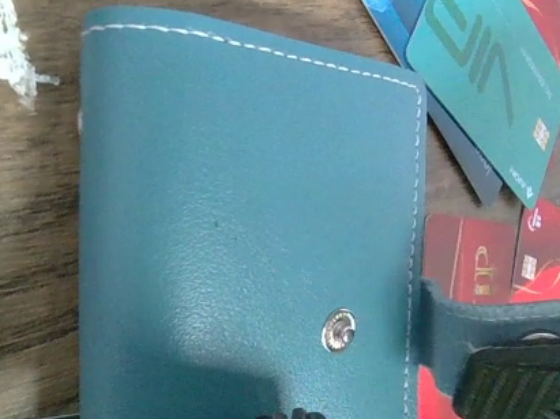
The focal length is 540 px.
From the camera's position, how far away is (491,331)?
0.099m

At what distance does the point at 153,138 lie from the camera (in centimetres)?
7.9

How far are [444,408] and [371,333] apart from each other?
7.2 centimetres

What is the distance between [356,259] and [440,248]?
65 millimetres

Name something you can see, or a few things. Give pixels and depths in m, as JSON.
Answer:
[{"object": "teal card holder", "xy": [254, 219], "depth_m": 0.089}]

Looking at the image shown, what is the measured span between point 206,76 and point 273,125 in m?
0.014

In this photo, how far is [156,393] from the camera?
3.16 inches

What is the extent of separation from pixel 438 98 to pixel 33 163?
0.364ft

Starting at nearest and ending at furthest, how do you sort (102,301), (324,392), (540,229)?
(102,301), (324,392), (540,229)

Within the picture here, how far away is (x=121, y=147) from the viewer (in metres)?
0.078

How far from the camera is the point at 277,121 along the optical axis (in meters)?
0.091

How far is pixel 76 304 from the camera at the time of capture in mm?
89

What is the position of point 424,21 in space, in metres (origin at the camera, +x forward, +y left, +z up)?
(0.149, -0.039, 0.051)

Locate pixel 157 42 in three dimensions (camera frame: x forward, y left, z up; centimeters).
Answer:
(7.9, 1.8, 2.4)

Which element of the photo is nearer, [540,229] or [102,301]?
[102,301]

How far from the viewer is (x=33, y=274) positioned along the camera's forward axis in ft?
0.278

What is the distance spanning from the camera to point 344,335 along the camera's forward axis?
0.335ft

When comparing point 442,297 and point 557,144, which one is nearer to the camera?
point 442,297
